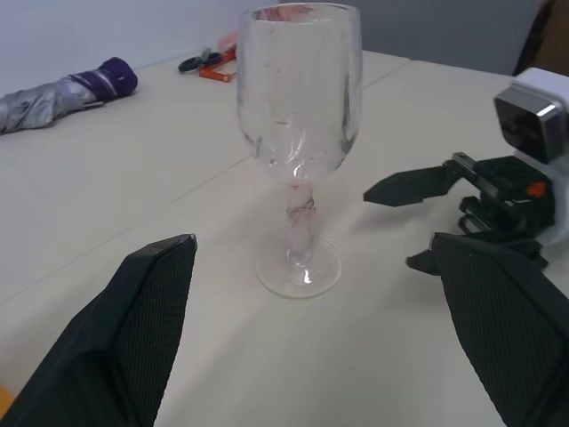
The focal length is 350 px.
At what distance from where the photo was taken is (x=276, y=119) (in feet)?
0.57

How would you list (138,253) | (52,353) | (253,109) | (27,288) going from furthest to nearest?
(27,288) > (253,109) > (138,253) > (52,353)

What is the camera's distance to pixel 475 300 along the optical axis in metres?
0.08

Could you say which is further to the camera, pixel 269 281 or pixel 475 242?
pixel 269 281

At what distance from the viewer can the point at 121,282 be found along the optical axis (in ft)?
0.23

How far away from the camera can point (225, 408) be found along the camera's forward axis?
0.611 feet

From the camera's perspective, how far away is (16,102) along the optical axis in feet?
1.48

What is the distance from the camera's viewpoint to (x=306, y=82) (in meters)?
0.16

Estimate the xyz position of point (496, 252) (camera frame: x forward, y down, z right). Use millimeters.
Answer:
(78, 8, 47)

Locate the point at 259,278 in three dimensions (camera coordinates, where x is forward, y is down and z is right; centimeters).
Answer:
(25.9, 4.6, -1.9)

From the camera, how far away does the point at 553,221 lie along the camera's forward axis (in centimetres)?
21.9

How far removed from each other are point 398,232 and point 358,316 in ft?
0.31

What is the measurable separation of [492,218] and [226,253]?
194 millimetres

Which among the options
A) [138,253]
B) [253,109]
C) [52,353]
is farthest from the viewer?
[253,109]

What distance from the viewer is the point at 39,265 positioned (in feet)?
0.89

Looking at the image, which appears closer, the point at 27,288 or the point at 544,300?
the point at 544,300

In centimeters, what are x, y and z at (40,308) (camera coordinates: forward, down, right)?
(24.1, 6.3, -16.9)

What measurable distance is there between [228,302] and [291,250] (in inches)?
2.46

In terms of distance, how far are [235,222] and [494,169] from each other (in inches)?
8.02

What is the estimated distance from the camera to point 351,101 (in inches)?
7.13

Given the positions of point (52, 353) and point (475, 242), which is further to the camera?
point (475, 242)

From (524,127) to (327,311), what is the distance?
0.17m

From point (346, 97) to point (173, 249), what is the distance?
126 millimetres
